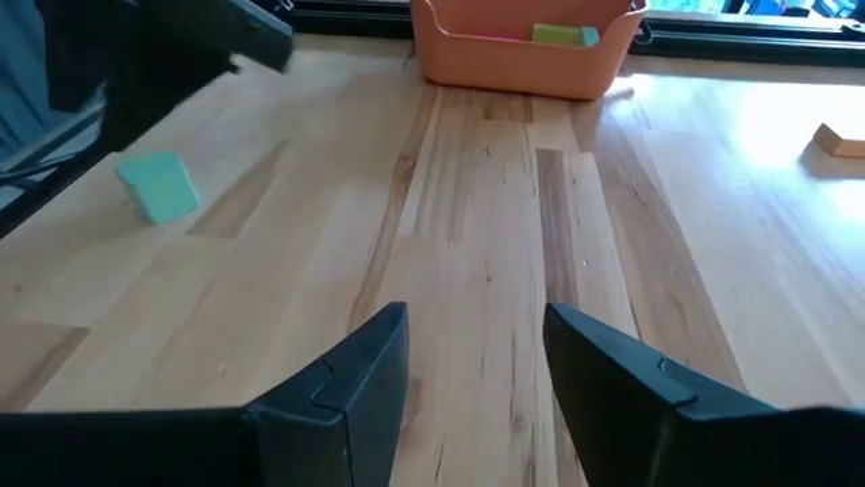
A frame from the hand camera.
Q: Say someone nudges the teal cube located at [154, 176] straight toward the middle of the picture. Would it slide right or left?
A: Right.
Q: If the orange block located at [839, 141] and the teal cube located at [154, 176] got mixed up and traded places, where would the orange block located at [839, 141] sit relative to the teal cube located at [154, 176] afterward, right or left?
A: Left.
